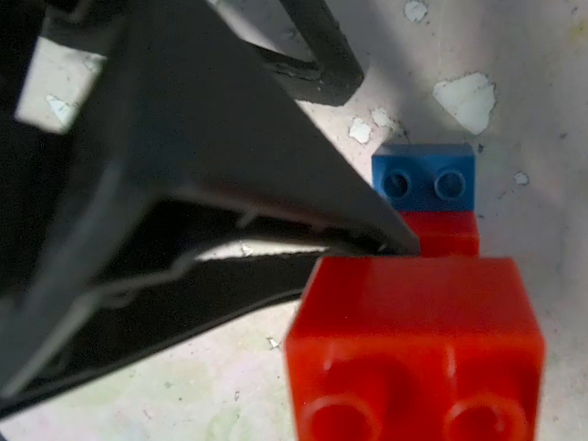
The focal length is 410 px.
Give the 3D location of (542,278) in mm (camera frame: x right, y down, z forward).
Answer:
(92, 21, 138)

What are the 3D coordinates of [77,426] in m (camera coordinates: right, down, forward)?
(-0.090, 0.083, 0.223)

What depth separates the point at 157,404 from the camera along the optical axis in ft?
0.68

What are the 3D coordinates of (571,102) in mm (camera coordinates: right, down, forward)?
(91, -36, 117)

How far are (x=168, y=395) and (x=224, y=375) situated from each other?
28 mm

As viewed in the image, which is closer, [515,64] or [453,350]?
[453,350]

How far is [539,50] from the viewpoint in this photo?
0.12 meters

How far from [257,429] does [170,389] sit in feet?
0.13

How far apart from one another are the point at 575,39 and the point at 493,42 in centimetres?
2.6

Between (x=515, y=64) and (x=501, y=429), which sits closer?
(x=501, y=429)

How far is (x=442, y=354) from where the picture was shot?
5.0 cm

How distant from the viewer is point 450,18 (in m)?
0.12

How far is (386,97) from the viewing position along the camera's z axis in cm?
13.6

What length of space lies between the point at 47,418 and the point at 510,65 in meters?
0.24

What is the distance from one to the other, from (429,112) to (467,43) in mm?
25

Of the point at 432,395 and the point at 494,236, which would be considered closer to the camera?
the point at 432,395

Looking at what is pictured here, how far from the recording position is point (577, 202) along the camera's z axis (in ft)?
0.41

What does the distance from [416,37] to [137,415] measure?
0.19 m

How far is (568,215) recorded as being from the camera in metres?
0.13

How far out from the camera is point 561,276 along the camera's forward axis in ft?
0.44

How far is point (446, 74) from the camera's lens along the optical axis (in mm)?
128
